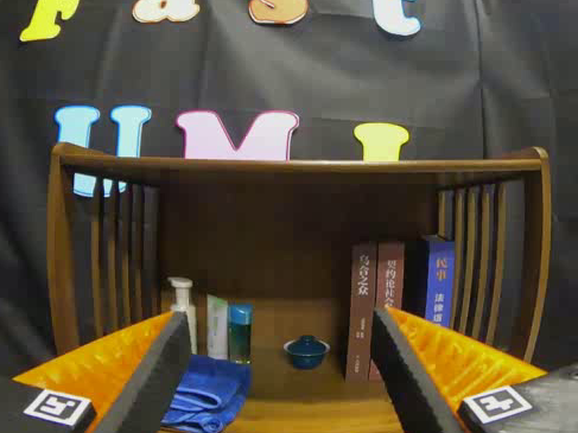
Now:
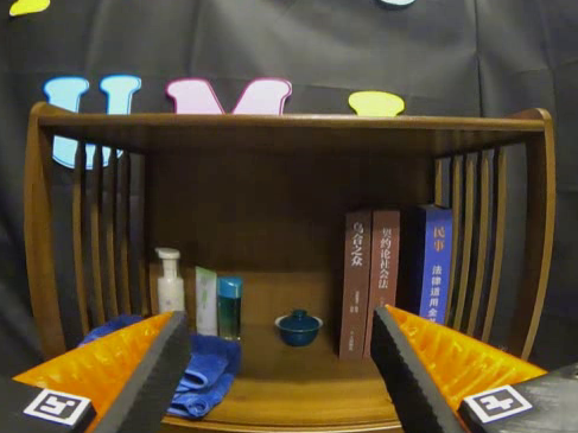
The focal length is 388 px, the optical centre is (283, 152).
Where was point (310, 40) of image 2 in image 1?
[316, 72]
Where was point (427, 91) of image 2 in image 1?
[432, 122]
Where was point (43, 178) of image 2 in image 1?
[63, 209]
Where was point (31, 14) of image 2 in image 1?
[42, 41]
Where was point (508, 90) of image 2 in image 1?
[511, 119]
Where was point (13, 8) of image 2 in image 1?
[24, 34]
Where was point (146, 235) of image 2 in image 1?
[159, 264]
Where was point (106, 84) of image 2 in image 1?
[116, 114]
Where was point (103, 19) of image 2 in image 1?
[114, 48]
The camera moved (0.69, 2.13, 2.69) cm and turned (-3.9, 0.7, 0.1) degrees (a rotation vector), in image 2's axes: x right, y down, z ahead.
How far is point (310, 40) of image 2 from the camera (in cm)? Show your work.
Match in image 1: (316, 72)
Lens distortion: too large to triangulate
Depth by eye ≈ 112.3 cm
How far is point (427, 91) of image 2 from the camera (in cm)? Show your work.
Match in image 1: (432, 122)
Lens distortion: too large to triangulate
Depth by eye ≈ 112.0 cm
